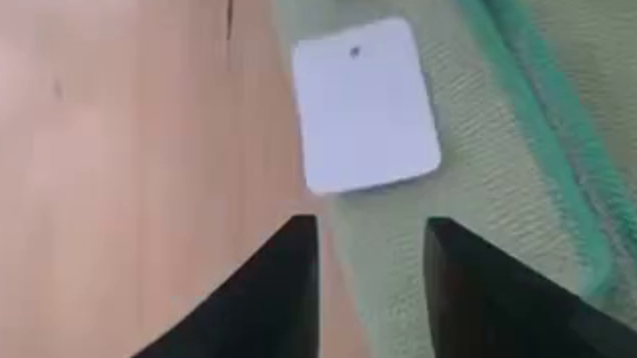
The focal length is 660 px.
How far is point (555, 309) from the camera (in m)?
0.073
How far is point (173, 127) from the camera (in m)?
0.234
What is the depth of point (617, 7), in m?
0.170
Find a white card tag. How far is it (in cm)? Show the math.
Location: (369, 135)
Opposite edges: (301, 120), (428, 92)
Span in pixels = √((428 − 301)² + (120 − 92)²) = 130 px
True span ≈ 4.0 cm
Distance from the camera = focal length × true span / span in pixels = 660 × 4.0 / 130 = 20.3 cm
